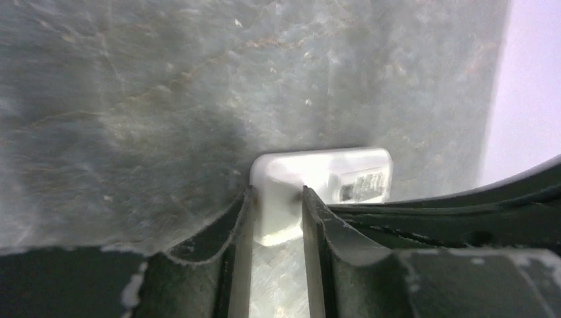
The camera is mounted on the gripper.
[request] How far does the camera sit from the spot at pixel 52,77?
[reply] 8.7 centimeters.
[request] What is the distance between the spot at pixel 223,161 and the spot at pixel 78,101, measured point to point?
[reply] 6.3 centimeters.
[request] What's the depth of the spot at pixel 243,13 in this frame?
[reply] 13.2 centimeters.
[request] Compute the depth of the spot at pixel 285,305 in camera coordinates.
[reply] 19.4 centimeters.
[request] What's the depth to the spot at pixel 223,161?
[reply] 13.8 centimeters.
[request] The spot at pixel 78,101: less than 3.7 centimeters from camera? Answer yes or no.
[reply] No.
